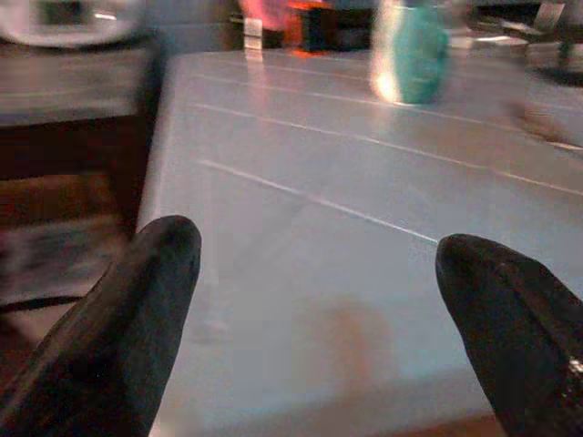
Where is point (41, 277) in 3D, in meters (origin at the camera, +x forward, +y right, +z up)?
(0.861, -0.597, -0.142)

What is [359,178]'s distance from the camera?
24.9 cm

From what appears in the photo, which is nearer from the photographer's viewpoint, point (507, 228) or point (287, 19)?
point (507, 228)

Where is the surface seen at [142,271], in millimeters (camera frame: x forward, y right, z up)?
(70, -29, -10)

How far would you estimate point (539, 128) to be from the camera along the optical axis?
0.994 feet

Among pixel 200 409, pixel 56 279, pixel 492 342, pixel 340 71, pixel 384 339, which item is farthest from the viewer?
pixel 56 279

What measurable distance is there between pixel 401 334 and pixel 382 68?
0.32 m

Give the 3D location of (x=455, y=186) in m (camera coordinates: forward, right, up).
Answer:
(0.239, 0.104, 0.020)

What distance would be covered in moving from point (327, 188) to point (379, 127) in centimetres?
12.8

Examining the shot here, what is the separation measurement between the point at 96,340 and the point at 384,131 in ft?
1.00

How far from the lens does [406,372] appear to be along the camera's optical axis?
128 mm

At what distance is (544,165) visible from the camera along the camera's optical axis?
26.4 centimetres

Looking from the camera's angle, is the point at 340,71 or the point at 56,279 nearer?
the point at 340,71

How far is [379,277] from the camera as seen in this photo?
16.7cm

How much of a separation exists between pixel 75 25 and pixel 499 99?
756 millimetres

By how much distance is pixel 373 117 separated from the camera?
35.7 centimetres

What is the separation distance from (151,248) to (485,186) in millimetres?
224

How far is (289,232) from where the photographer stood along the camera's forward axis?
197 mm

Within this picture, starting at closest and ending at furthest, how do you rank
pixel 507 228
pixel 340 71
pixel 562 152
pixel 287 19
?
pixel 507 228
pixel 562 152
pixel 340 71
pixel 287 19

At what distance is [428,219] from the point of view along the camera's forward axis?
0.676 ft

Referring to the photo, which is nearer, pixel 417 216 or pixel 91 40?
pixel 417 216

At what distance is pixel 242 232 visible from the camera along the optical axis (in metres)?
0.20

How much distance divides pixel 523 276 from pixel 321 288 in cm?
9.7
